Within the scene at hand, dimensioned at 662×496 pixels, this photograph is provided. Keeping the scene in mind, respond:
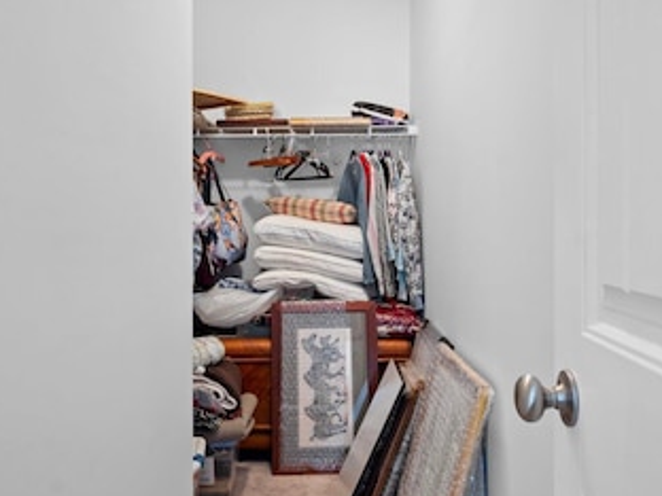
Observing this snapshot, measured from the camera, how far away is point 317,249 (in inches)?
115

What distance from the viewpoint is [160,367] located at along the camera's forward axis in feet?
4.66

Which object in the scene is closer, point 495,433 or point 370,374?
point 495,433

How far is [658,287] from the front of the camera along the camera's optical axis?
0.55 metres

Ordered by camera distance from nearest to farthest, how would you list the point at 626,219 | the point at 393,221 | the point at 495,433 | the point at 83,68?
the point at 626,219 < the point at 83,68 < the point at 495,433 < the point at 393,221

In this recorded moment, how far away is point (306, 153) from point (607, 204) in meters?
2.70

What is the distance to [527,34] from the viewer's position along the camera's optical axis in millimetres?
1263

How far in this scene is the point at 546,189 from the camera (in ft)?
3.77

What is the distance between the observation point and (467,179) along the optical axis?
6.21 ft

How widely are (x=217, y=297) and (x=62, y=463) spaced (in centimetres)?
187

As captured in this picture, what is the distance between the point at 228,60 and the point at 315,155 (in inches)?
30.1

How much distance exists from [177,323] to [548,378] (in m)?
0.93

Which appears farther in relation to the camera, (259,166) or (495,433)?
(259,166)

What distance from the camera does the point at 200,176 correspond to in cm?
288

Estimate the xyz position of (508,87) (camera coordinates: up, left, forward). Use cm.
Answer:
(40, -43, 142)

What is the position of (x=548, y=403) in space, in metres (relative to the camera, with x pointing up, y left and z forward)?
(-0.19, -0.27, 0.74)

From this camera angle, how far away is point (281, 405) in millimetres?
2647

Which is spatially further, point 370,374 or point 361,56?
point 361,56

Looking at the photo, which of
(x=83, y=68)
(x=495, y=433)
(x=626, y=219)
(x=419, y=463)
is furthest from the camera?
(x=419, y=463)

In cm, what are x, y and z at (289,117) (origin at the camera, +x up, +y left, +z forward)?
(77, 24, 336)

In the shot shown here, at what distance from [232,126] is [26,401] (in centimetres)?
236

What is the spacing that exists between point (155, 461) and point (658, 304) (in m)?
1.18

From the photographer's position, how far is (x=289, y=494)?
2.42 metres
